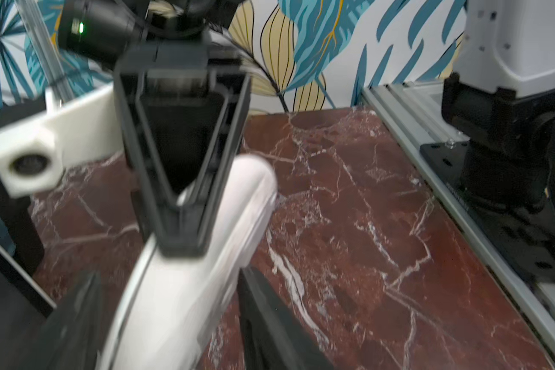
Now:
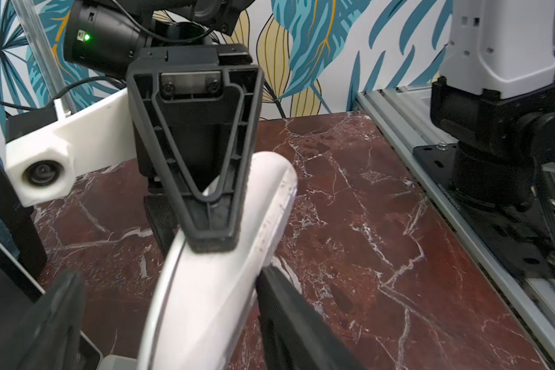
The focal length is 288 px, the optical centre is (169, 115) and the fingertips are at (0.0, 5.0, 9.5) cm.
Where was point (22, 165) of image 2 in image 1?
[9, 157]
